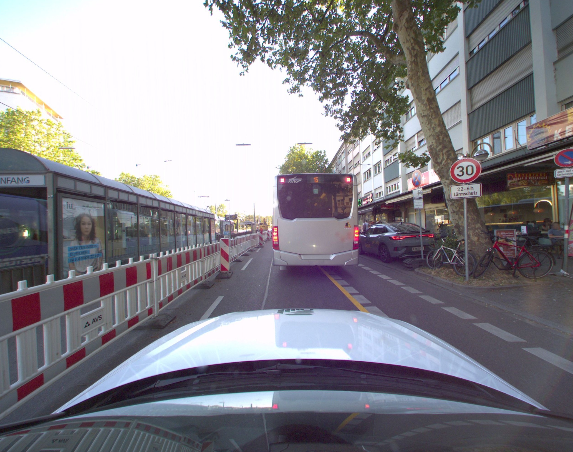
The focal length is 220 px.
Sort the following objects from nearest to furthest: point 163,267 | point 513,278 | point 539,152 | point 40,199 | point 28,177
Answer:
point 163,267 < point 28,177 < point 513,278 < point 40,199 < point 539,152

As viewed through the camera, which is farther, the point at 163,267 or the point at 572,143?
the point at 572,143

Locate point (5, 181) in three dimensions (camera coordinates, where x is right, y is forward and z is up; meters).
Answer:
(-5.63, 4.59, 0.88)

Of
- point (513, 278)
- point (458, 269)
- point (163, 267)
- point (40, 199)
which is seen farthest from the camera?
point (40, 199)

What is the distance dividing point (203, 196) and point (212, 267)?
2125 cm

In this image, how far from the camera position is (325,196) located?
6.28m

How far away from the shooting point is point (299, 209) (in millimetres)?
6279

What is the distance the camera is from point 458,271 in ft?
18.4

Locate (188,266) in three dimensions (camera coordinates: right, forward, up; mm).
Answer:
(-2137, 4879, -867)

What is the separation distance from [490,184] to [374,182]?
15.4 m

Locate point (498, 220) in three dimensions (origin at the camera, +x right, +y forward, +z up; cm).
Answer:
(1596, 1614, 41)

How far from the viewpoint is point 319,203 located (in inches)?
247

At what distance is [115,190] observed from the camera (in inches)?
251

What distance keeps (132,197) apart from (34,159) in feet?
8.14

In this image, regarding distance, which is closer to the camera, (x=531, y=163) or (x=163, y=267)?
(x=163, y=267)

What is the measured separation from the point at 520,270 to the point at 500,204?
602 inches

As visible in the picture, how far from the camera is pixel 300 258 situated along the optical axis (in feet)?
20.8

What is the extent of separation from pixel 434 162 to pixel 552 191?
6790mm

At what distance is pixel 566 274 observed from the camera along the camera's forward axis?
511 cm

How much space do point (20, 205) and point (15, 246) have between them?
1.08 metres

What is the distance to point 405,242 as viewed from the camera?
26.4 ft

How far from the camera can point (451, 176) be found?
17.5 feet

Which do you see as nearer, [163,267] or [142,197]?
[163,267]
